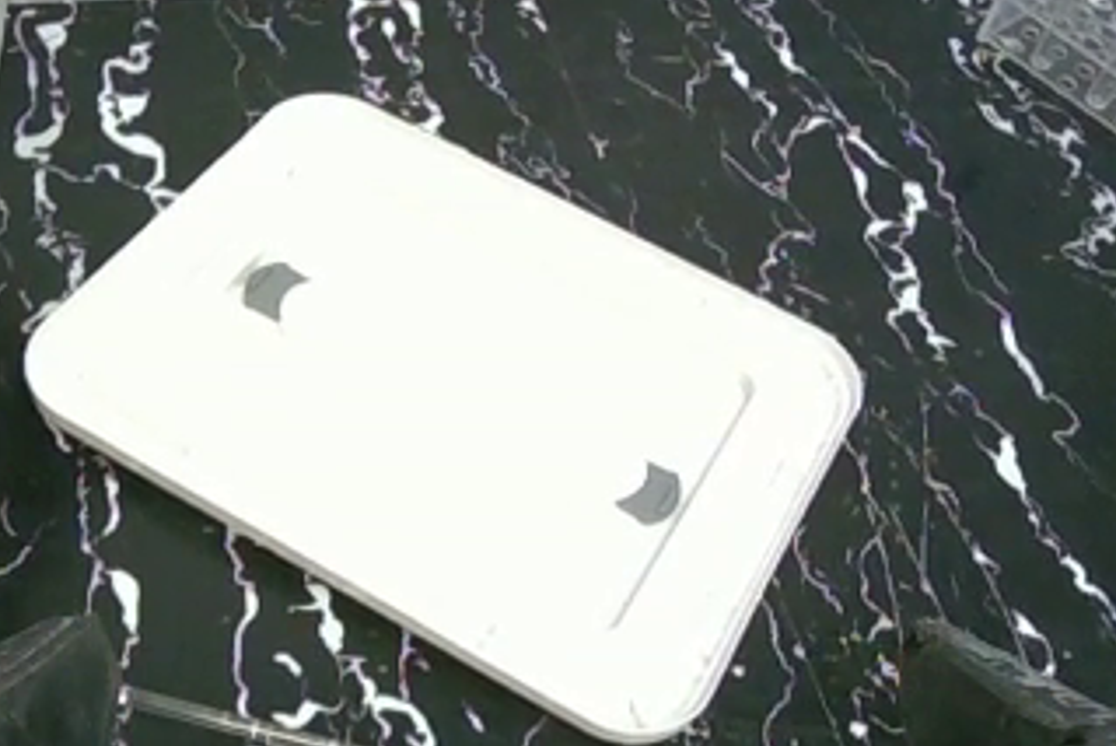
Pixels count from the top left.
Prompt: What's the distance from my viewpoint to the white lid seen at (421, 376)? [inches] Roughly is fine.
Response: 22in.

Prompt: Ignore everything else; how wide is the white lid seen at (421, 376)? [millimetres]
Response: 291mm.

